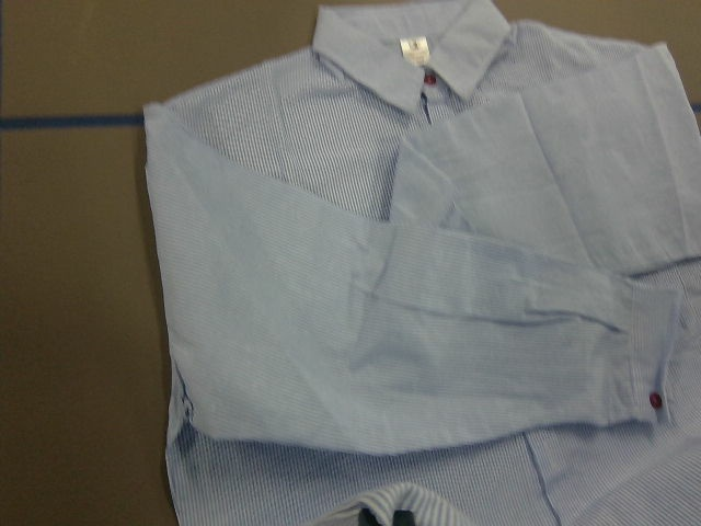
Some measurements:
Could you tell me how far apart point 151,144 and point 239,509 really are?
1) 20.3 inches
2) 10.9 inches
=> 2)
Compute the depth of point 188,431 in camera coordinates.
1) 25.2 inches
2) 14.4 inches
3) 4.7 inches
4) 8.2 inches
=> 2)
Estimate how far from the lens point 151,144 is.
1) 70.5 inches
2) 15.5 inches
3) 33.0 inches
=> 2)
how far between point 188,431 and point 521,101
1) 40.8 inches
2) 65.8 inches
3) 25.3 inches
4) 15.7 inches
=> 4)
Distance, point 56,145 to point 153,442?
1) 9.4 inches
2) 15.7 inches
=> 1)
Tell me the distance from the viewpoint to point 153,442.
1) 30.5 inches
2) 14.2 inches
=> 2)
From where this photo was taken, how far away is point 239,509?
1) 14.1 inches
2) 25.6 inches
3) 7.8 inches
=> 1)
